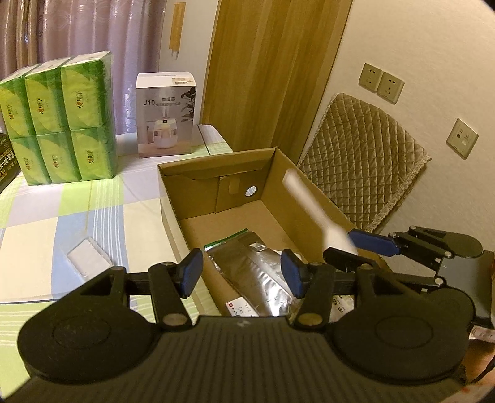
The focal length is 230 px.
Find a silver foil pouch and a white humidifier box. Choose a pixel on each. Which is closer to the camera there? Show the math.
Silver foil pouch: pixel (256, 275), depth ~ 30.2 cm
White humidifier box: pixel (165, 114), depth ~ 47.0 cm
Comparison: 30.2 < 47.0
Closer: silver foil pouch
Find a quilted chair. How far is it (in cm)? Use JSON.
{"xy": [365, 164], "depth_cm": 69.5}
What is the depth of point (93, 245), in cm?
33.3
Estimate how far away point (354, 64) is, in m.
0.678
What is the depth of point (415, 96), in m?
0.523
